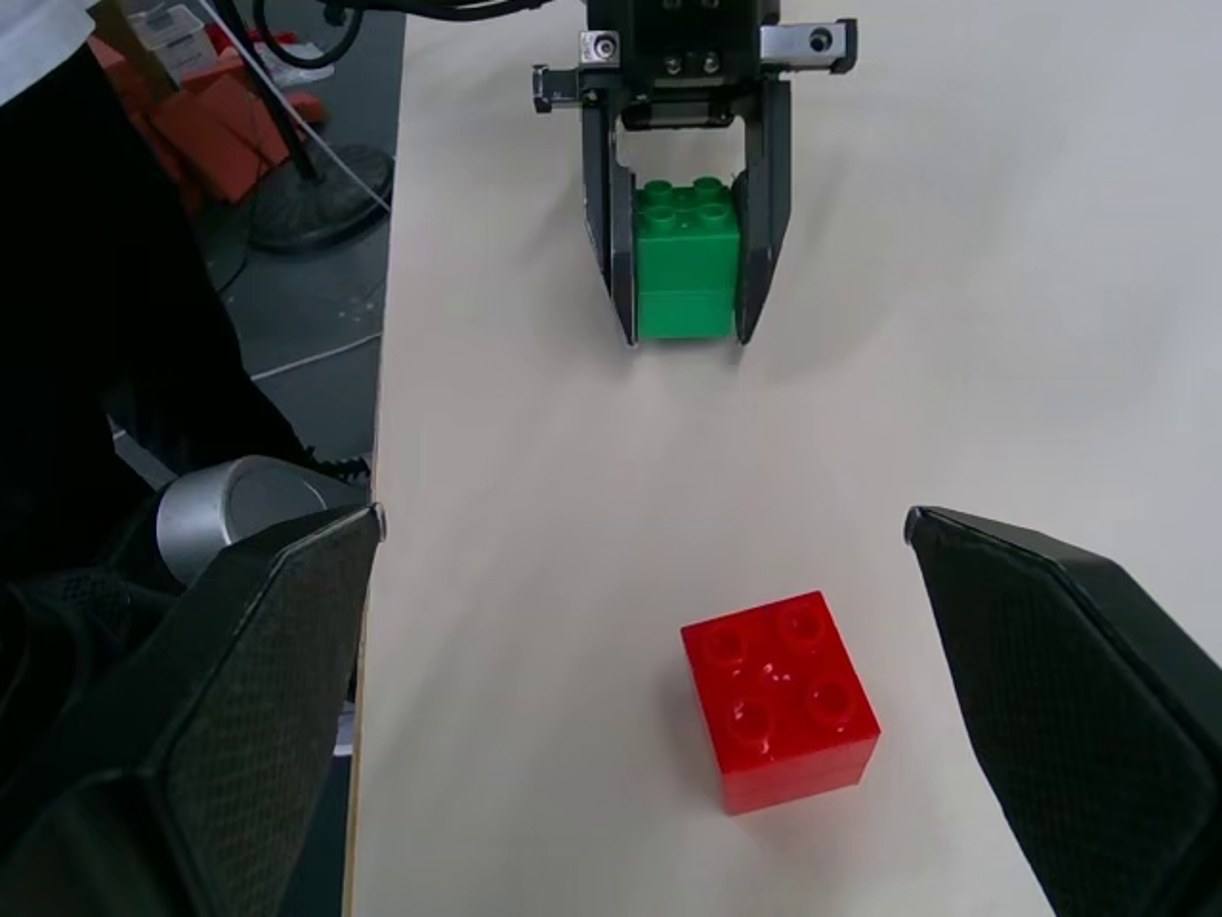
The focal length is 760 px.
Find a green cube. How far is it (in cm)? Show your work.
Position in the image: (686, 258)
Edge pixels: (687, 186), (687, 339)
Apparent size = 339 - 186 = 153 px
True size: about 4.8 cm
Distance = focal length * true size / apparent size = 760 * 4.8 / 153 = 23.8 cm
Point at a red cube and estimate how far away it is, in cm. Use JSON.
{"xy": [781, 698], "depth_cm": 14.1}
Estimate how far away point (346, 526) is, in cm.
8.9
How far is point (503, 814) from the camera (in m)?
0.168
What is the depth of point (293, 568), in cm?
7.4
